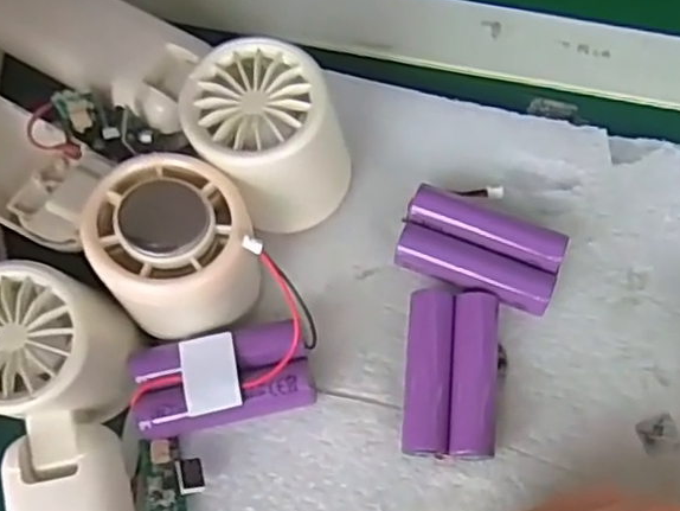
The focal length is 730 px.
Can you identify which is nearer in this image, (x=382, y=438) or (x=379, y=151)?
(x=382, y=438)

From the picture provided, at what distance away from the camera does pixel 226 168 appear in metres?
0.29

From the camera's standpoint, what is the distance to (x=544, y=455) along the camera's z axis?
0.28 m

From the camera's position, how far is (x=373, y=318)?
0.31 metres

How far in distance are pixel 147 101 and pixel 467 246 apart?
0.14 meters

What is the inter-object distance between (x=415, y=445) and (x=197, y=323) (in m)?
0.10

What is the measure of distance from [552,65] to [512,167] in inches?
2.70

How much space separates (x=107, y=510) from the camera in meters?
0.27

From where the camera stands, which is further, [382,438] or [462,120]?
[462,120]

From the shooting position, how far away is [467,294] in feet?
0.96

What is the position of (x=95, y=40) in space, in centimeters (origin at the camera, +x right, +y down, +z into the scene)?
(-9.1, -8.0, 33.4)

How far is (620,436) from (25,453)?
0.23m

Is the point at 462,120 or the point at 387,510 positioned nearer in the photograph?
the point at 387,510

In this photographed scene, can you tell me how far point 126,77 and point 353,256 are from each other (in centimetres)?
11.0

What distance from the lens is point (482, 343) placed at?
28.4 centimetres

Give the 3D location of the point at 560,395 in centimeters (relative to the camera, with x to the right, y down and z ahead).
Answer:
(9.2, 5.7, 28.6)

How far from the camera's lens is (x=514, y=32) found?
0.38m

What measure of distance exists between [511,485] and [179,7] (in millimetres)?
290

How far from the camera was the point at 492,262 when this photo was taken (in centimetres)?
29.7

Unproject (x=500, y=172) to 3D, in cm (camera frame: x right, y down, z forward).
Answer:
(7.4, -3.5, 33.0)

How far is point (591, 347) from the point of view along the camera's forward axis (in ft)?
0.96
